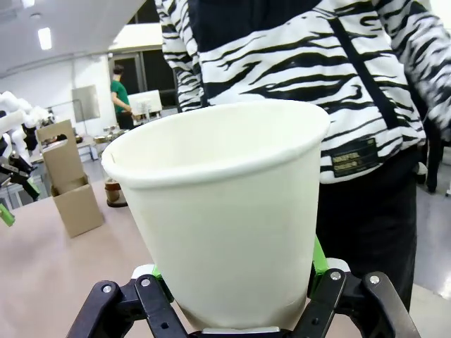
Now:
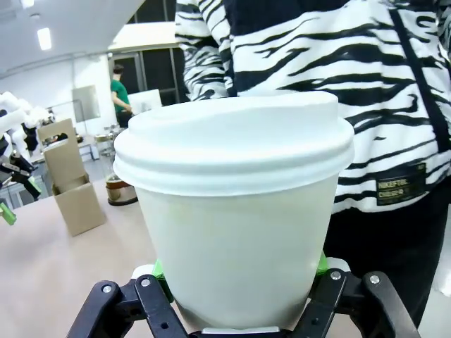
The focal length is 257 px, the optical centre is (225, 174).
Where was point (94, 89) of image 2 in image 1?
[94, 89]
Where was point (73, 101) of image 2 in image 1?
[73, 101]
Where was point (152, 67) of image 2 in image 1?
[152, 68]
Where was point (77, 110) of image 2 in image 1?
[77, 110]
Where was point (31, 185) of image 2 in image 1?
[30, 186]
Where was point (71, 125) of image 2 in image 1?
[70, 126]
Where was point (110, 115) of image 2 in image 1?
[110, 116]
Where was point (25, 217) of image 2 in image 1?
[24, 218]
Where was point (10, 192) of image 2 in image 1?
[9, 192]
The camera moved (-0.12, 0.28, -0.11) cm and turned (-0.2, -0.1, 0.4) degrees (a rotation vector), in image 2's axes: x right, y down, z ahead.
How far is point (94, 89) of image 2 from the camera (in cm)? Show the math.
Same point in image 1: (94, 89)
Lens distortion: too large to triangulate
Depth by eye ≈ 536.7 cm
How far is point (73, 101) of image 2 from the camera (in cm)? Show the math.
Same point in image 1: (73, 101)
Lens distortion: too large to triangulate
Depth by eye ≈ 514.6 cm
